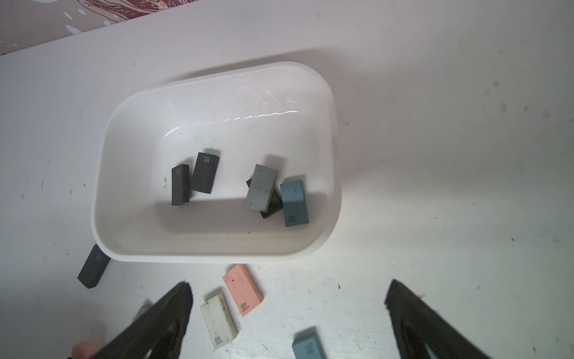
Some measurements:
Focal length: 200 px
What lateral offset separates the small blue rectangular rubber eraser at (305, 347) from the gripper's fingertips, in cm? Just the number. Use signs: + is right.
1.6
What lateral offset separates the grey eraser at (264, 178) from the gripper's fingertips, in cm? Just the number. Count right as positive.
-2.7
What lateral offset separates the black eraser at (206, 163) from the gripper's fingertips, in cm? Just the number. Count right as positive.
-10.1
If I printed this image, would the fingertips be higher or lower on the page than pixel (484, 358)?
higher
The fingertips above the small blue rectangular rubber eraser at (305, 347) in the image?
yes
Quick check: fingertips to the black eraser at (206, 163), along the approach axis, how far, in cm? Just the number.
16.3
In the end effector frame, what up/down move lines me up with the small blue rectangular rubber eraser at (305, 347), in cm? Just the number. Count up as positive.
-13.3
